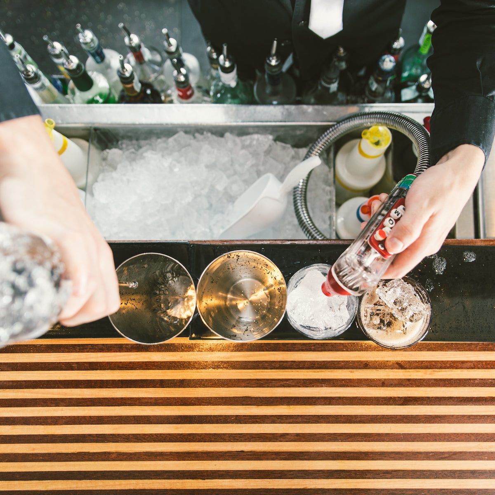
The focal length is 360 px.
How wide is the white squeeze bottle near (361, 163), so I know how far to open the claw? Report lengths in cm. About 7.4 centimetres.
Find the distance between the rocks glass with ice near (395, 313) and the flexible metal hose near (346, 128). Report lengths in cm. About 27.1 centimetres.
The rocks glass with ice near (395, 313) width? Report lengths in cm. About 8.5 centimetres.
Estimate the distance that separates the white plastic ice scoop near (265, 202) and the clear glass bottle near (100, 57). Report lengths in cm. About 36.2 centimetres.
